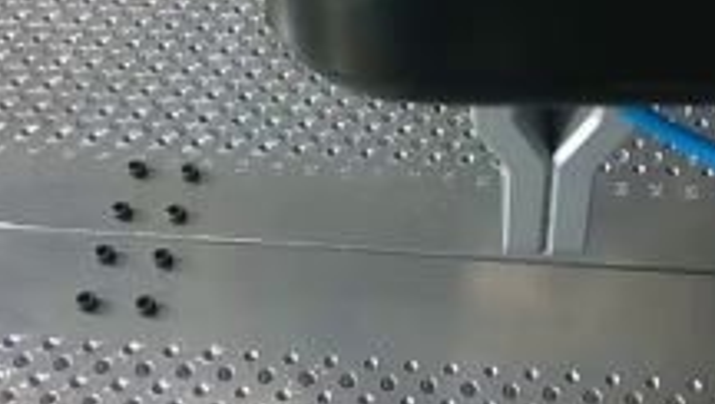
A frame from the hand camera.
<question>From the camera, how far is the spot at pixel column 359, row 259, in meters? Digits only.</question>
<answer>0.544</answer>
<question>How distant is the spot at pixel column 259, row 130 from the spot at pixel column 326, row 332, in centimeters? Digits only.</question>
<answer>14.9</answer>
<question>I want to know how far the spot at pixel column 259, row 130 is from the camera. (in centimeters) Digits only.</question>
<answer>60.9</answer>
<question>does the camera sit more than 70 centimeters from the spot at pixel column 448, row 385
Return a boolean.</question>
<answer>false</answer>
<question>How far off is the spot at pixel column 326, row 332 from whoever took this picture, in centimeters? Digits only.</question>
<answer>51.7</answer>
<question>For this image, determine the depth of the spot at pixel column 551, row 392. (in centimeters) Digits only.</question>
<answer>48.8</answer>
